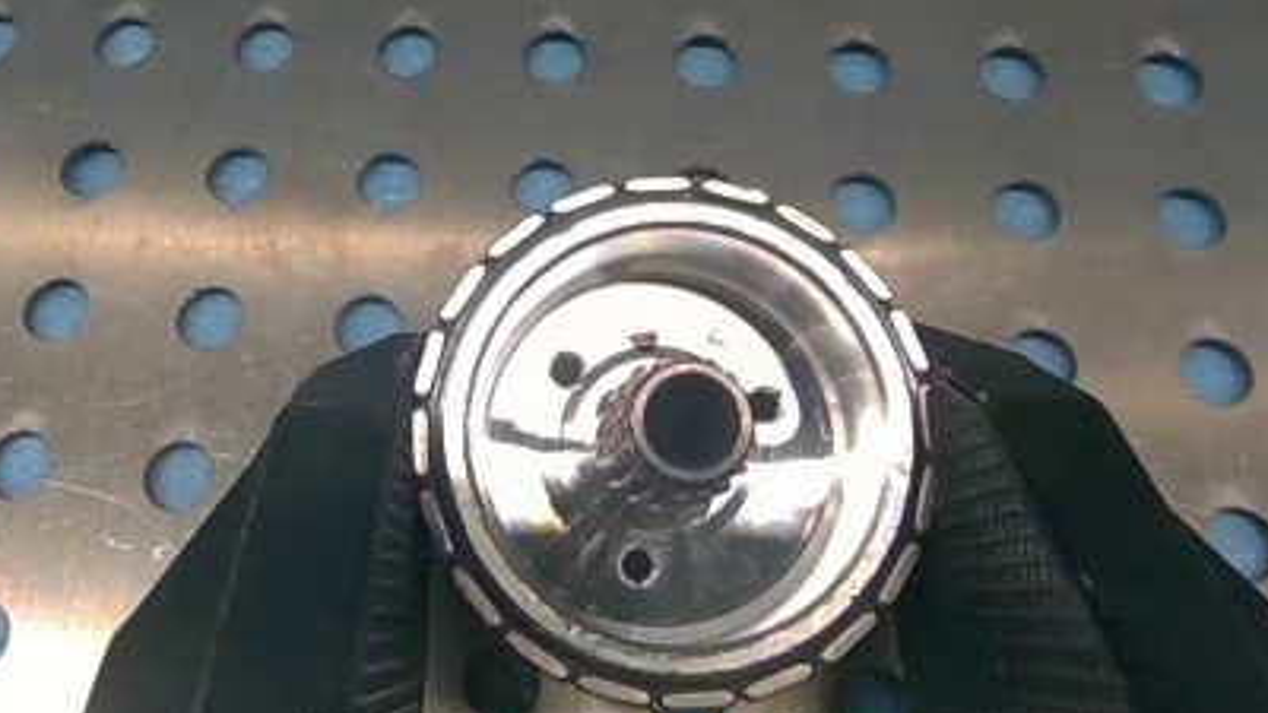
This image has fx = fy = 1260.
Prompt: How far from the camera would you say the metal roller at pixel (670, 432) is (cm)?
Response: 8.4 centimetres

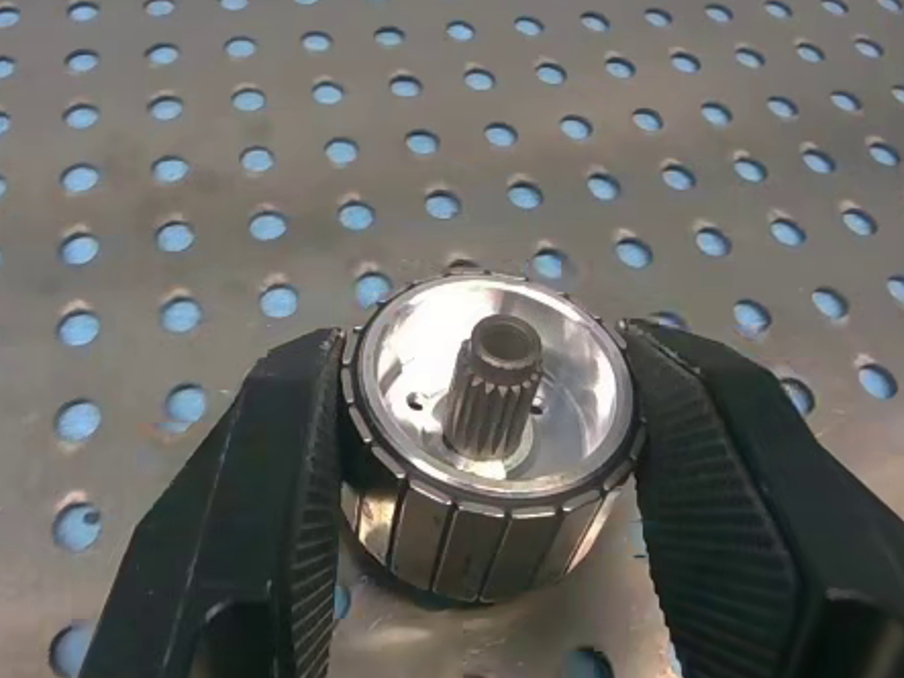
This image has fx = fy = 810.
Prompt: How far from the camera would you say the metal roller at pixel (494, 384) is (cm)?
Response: 8.6 centimetres

